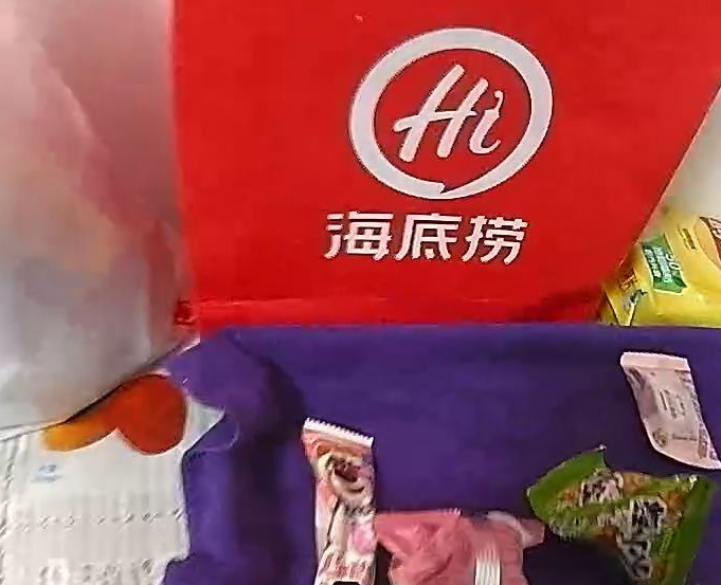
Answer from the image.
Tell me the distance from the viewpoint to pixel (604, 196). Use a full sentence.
Along the camera's viewing axis, pixel (604, 196) is 29.6 centimetres out.
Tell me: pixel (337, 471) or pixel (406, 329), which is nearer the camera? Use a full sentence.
In this photo, of pixel (337, 471) and pixel (406, 329), the one closer to the camera is pixel (337, 471).
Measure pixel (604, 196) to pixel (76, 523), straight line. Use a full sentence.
Pixel (604, 196) and pixel (76, 523) sit about 29.6 centimetres from each other.
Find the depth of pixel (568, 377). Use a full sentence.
The image puts pixel (568, 377) at a depth of 35.4 centimetres.
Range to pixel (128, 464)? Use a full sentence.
The depth of pixel (128, 464) is 30.7 centimetres.
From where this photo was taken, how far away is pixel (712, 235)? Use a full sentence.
From the lens, pixel (712, 235) is about 41.7 centimetres away.
